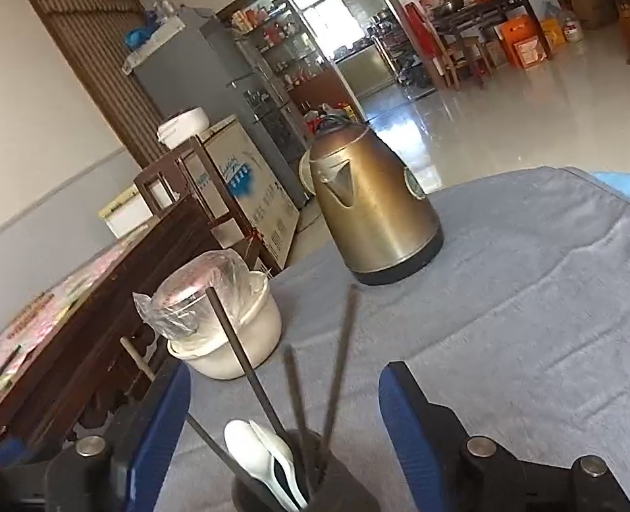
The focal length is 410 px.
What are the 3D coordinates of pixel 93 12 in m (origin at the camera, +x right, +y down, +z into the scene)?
(-1.750, -2.012, 2.496)

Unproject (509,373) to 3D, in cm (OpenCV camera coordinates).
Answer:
(18.2, 10.7, 33.5)

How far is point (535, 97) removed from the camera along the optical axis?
8.334 ft

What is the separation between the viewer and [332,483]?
9.35 inches

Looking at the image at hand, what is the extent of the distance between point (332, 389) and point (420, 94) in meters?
4.571

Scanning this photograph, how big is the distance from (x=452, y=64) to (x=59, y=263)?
3942 millimetres

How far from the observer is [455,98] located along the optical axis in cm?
354.7

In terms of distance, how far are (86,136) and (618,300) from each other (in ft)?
8.215

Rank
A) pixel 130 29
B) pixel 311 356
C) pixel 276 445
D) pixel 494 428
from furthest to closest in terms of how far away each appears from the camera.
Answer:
pixel 130 29, pixel 311 356, pixel 494 428, pixel 276 445

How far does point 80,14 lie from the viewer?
2.330 metres

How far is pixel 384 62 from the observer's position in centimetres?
433.9

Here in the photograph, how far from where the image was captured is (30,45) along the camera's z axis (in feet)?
5.897

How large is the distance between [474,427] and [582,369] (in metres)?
0.110

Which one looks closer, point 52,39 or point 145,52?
point 52,39

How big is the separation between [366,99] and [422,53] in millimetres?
953

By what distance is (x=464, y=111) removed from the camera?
10.115 ft

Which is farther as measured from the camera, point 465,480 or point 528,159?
point 528,159

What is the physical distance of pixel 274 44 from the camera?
4.149m

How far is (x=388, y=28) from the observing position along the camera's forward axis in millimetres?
4091

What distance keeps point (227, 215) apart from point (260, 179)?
2.777 feet

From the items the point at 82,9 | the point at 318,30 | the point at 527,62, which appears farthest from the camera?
the point at 318,30

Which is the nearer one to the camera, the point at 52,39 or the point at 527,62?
the point at 52,39

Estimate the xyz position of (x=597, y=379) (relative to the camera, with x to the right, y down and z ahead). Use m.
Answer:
(0.242, 0.102, 0.271)
